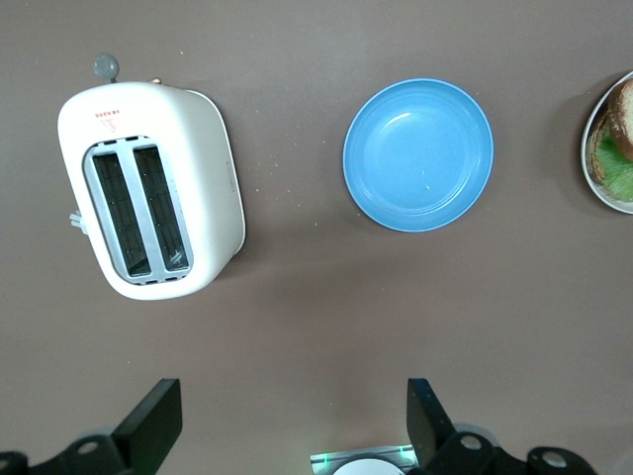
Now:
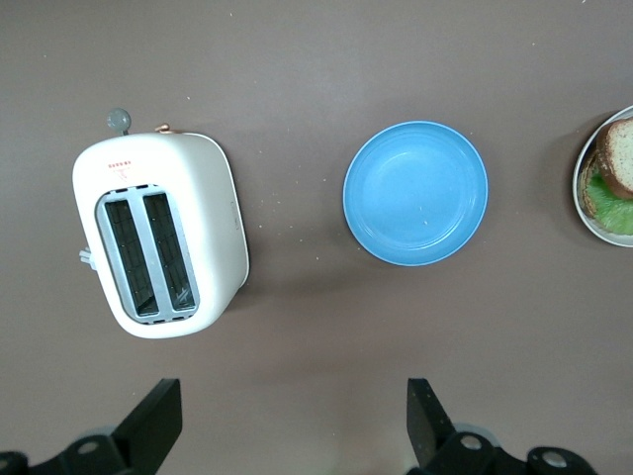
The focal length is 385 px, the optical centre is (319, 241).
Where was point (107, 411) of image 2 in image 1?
[102, 379]
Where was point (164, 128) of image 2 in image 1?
[156, 81]
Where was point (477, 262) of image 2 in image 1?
[479, 229]
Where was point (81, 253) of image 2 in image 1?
[71, 217]
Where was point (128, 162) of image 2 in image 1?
[116, 112]
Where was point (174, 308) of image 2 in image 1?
[167, 268]
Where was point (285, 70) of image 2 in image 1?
[283, 23]
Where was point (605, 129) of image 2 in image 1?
[618, 88]
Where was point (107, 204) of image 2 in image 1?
[95, 157]
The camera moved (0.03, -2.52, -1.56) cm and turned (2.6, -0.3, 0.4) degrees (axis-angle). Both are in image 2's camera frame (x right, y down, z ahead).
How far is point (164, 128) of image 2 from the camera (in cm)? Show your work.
Same point in image 1: (156, 81)
Lens distortion: small
With the camera's turn undone = (156, 81) rotated by (-2.6, 0.3, -0.4) degrees = (160, 103)
Disparity in y = 103 - 128 = -25 px
Pixels from centre = 103 - 241 = -138 px
Depth = (focal length * move down - pixels from centre * move ahead) / disparity = (385 * (-2.52) - (-138) * (-1.56)) / (-25) = (-970.2 - 215.28) / (-25) = -1185.48 / (-25) = 47.4 cm
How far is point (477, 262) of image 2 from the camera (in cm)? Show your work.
Same point in image 1: (479, 229)
Lens distortion: small
With the camera's turn undone = (479, 229) rotated by (-2.6, 0.3, -0.4) degrees = (481, 245)
Disparity in y = 245 - 262 = -17 px
Pixels from centre = 245 - 241 = 4 px
Depth = (focal length * move down - pixels from centre * move ahead) / disparity = (385 * (-2.52) - 4 * (-1.56)) / (-17) = (-970.2 - (-6.24)) / (-17) = -963.96 / (-17) = 56.7 cm
